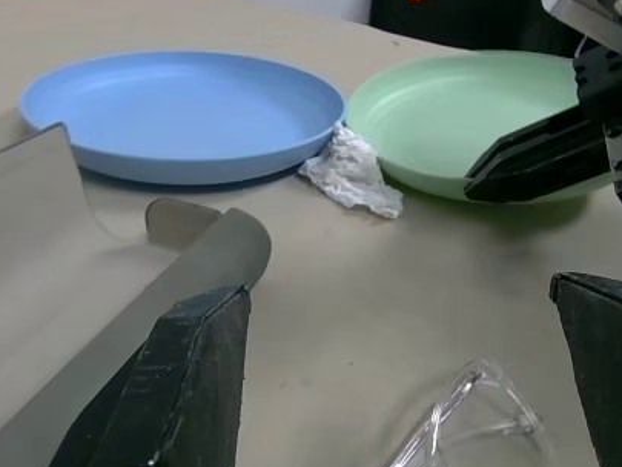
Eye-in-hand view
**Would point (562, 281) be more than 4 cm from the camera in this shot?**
Yes

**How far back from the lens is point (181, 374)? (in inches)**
It's about 2.8 in away.

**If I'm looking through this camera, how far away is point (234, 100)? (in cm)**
Somewhere near 41.4 cm.

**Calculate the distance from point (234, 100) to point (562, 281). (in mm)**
Estimated: 340 mm.

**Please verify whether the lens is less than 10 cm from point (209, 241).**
No

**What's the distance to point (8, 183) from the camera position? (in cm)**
Estimated at 22.8 cm.

